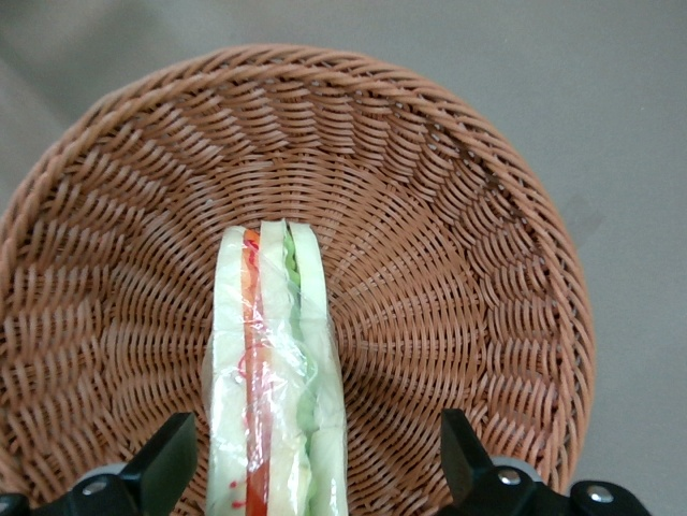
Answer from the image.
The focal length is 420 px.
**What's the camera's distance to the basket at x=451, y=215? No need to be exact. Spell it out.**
nine inches

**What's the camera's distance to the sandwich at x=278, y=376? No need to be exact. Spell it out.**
six inches

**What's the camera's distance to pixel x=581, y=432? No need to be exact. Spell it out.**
eight inches

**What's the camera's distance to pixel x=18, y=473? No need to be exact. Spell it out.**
eight inches

